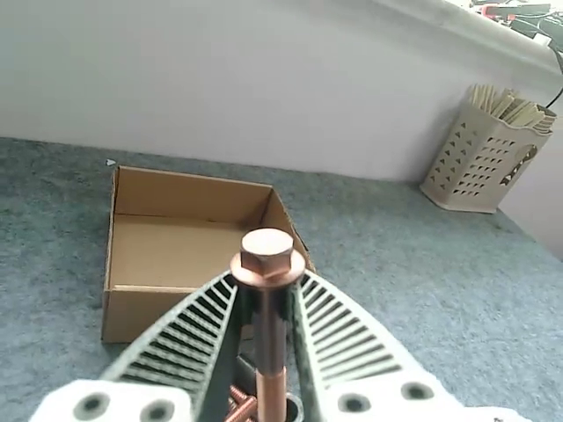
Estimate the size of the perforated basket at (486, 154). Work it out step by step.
Physical span ≈ 15.7 cm
Edges: (459, 210), (505, 122)
Apparent span = √((505 − 459)² + (210 − 122)²) = 99 px
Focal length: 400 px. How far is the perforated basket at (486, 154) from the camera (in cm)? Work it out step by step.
Depth = focal length × physical span ÷ apparent span = 400 × 15.7 ÷ 99 = 63.4 cm
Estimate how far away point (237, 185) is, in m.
0.393
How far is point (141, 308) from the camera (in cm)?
25.0
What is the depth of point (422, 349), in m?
0.363
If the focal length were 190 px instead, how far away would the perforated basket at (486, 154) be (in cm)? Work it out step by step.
Depth = focal length × physical span ÷ apparent span = 190 × 15.7 ÷ 99 = 30.1 cm
